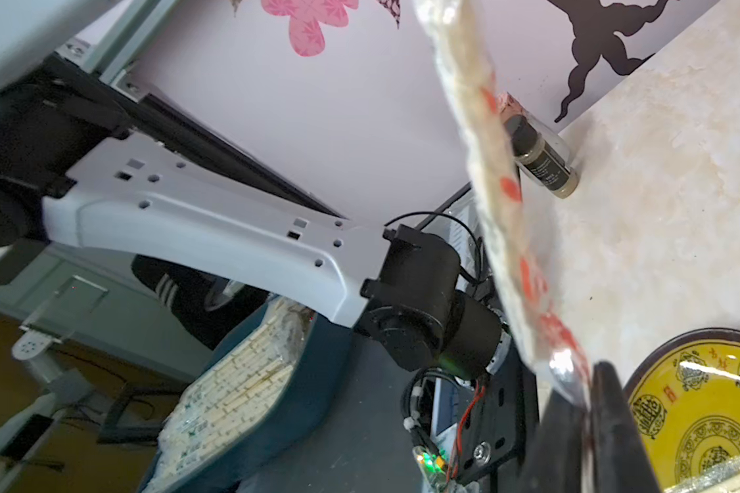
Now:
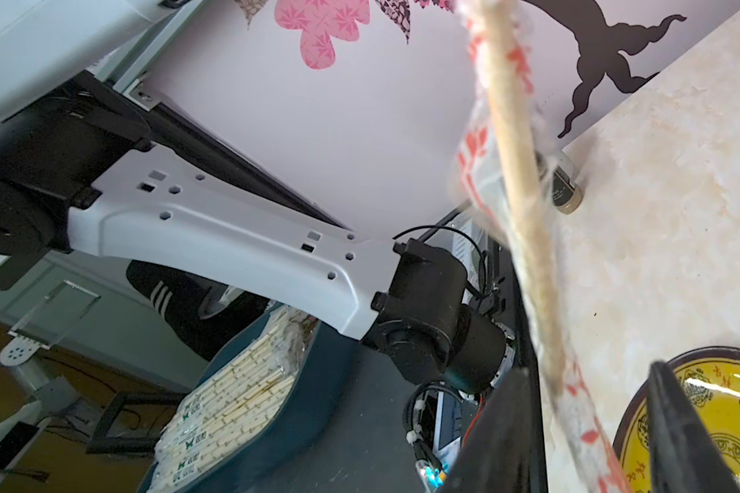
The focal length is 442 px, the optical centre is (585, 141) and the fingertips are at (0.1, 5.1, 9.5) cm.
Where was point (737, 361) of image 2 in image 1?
[733, 342]
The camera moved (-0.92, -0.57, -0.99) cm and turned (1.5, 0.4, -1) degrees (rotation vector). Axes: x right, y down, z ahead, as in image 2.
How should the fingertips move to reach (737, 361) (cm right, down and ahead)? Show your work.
Match in image 1: (733, 342)
Lens distortion: small
Corrected for the turn = (733, 342) rotated by (-1.5, -0.4, 1) degrees = (728, 358)
Shift in x = 728 - 737 = -9 px, too small to triangulate
Estimated depth: about 29.5 cm
Right of the camera: about 10.2 cm
Down from the camera: about 13.8 cm
From the fingertips = (right, down, depth) - fingertips = (10.2, 13.8, 29.5) - (0.1, 5.1, 9.5) = (10.1, 8.7, 20.0) cm
Between the fingers? no
